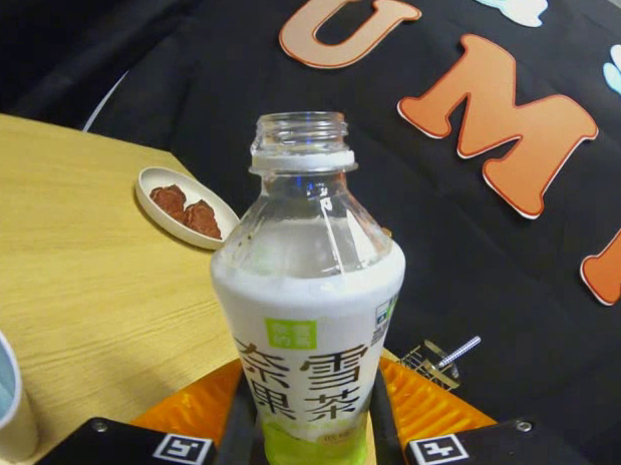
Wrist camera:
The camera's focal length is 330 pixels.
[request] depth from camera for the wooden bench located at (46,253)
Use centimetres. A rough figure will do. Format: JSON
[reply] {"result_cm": 25}
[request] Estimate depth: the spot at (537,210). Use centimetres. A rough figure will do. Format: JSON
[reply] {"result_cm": 47}
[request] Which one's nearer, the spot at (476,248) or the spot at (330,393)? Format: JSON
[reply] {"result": "spot at (330,393)"}
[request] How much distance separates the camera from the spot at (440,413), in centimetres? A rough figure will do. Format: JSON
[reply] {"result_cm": 9}
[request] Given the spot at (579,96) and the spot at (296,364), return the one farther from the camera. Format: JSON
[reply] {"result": "spot at (579,96)"}
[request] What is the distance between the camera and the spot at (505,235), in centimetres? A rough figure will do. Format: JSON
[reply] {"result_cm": 49}
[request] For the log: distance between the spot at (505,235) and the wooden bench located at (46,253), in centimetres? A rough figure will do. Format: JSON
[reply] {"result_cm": 64}
